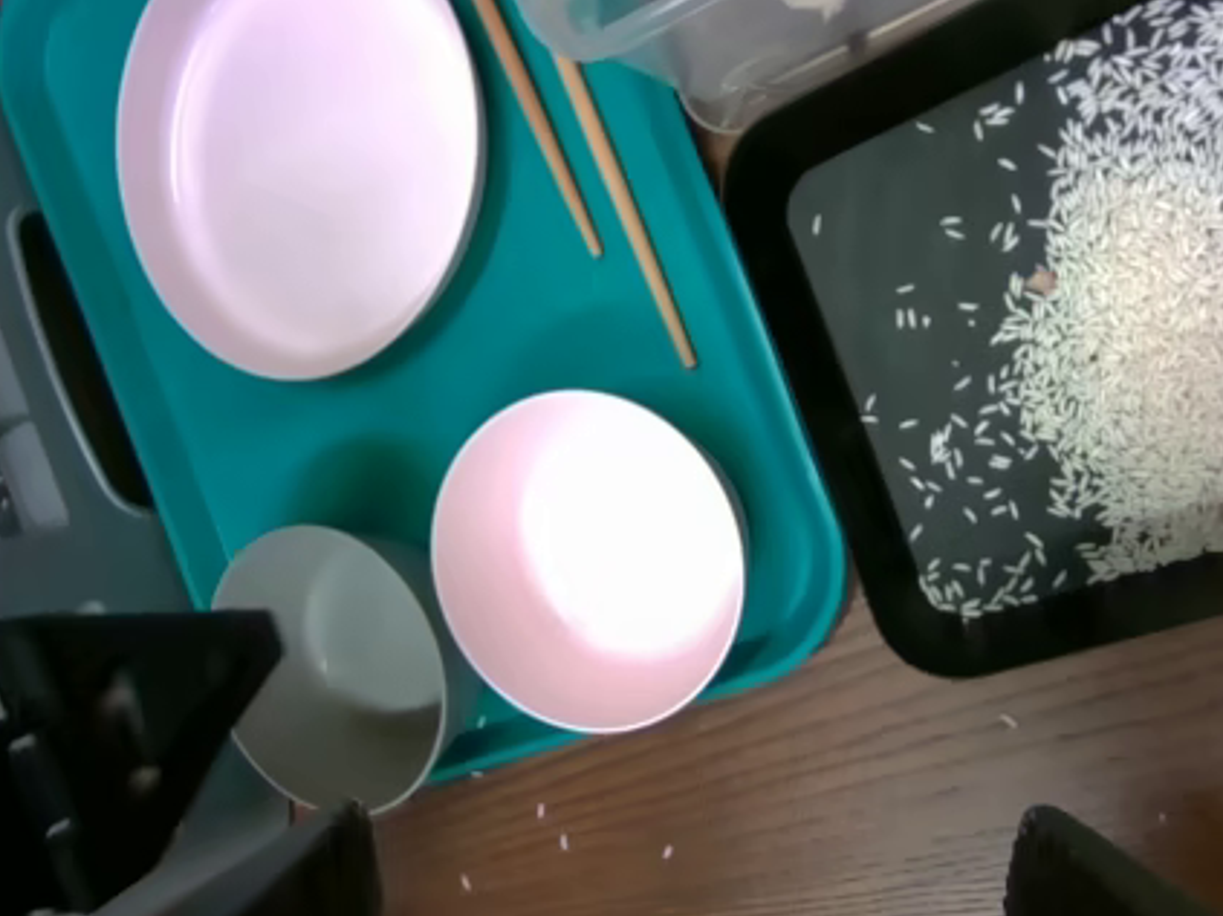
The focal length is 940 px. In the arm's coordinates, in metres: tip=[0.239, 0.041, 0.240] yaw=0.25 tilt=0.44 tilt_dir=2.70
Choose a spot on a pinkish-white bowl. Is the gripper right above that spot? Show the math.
Pinkish-white bowl: at (591, 562)
Going straight down, the gripper lands at: (933, 511)
Gap right in the image ≈ -0.129 m
Gap up in the image ≈ -0.027 m
Image right, in the arm's axes = (cos(yaw), sin(yaw)) = (cos(0.25), sin(0.25)) = (0.969, 0.247)
Image up, in the arm's axes = (-sin(yaw), cos(yaw)) = (-0.247, 0.969)
Move = gap right · image right + gap up · image up = -0.129 · (0.969, 0.247) + (-0.027) · (-0.247, 0.969) = (-0.118, -0.058) m
New position = tip + move = (0.239, 0.041) + (-0.118, -0.058) = (0.121, -0.017) m
Distance to move = √((-0.118)² + (-0.058)²) = 0.131 m
Lined up (within 0.02 m)? 0.131 ≥ 0.02, so no
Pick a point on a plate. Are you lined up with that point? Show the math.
Plate: at (302, 119)
Going straight down, the gripper lands at: (933, 511)
Gap right in the image ≈ -0.262 m
Gap up in the image ≈ 0.150 m
Image right, in the arm's axes = (cos(yaw), sin(yaw)) = (cos(0.25), sin(0.25)) = (0.969, 0.247)
Image up, in the arm's axes = (-sin(yaw), cos(yaw)) = (-0.247, 0.969)
Move = gap right · image right + gap up · image up = -0.262 · (0.969, 0.247) + 0.150 · (-0.247, 0.969) = (-0.291, 0.081) m
New position = tip + move = (0.239, 0.041) + (-0.291, 0.081) = (-0.052, 0.122) m
Distance to move = √((-0.291)² + 0.081²) = 0.302 m
Lined up (within 0.02 m)? 0.302 ≥ 0.02, so no
